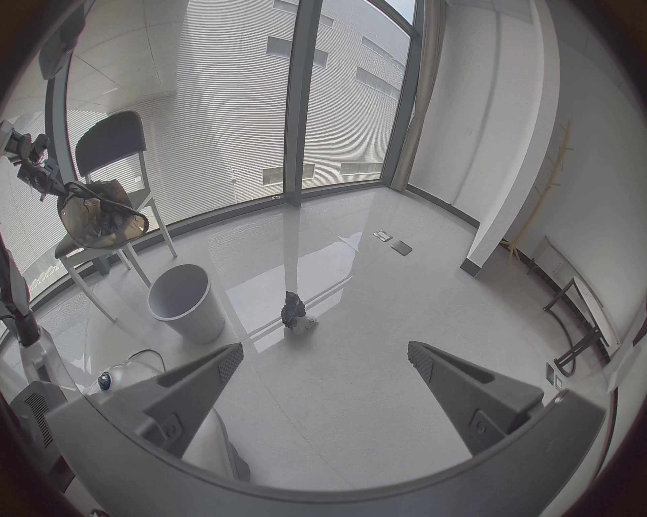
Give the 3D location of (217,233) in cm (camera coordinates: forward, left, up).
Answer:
(102.3, 69.0, 16.0)

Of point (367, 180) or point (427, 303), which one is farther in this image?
point (367, 180)

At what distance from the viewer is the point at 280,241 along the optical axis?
1044 millimetres

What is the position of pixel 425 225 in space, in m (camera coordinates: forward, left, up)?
(1.502, -0.978, 0.315)

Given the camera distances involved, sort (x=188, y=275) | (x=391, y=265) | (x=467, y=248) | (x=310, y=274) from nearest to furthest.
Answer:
(x=188, y=275), (x=310, y=274), (x=391, y=265), (x=467, y=248)

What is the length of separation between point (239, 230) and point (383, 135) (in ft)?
6.420

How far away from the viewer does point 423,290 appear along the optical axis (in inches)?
34.55

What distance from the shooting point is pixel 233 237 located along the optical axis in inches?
40.07

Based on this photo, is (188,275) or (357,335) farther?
(357,335)

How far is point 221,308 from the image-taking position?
0.665m

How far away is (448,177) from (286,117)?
2013 millimetres

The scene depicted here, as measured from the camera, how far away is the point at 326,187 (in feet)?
5.356

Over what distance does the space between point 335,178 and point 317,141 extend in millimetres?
457

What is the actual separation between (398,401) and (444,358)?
0.636 m

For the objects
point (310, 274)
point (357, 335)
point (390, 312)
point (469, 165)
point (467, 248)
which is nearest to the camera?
point (357, 335)

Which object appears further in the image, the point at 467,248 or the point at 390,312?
the point at 467,248

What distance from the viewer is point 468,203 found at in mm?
1737

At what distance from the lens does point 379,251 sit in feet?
3.586

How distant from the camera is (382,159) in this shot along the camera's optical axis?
2.023 m

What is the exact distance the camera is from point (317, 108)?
1122mm

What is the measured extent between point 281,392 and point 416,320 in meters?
0.646

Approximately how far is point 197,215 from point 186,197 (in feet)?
0.497

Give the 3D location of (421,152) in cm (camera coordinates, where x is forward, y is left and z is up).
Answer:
(189.5, -130.1, 139.7)
